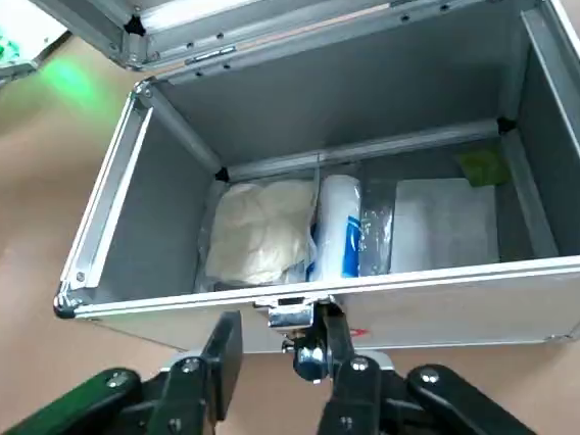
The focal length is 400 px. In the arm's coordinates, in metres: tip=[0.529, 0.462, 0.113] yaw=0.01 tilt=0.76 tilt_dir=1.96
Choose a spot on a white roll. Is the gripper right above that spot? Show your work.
White roll: pixel (338, 228)
Where the gripper would land: (284, 330)
Gap right in the picture ≈ 0.003 m
Gap up in the picture ≈ 0.084 m
Picture right, in the arm's axes = (cos(yaw), sin(yaw)) = (cos(0.01), sin(0.01)) = (1.000, 0.010)
Picture up, in the arm's axes = (-sin(yaw), cos(yaw)) = (-0.010, 1.000)
Move = gap right * picture right + gap up * picture up = 0.003 * (1.000, 0.010) + 0.084 * (-0.010, 1.000) = (0.002, 0.084) m
Goal = tip + move = (0.529, 0.462) + (0.002, 0.084) = (0.531, 0.546) m
Distance to move = sqrt(0.002^2 + 0.084^2) = 0.084 m
Lined up (within 0.02 m)? 0.084 >= 0.02, so no
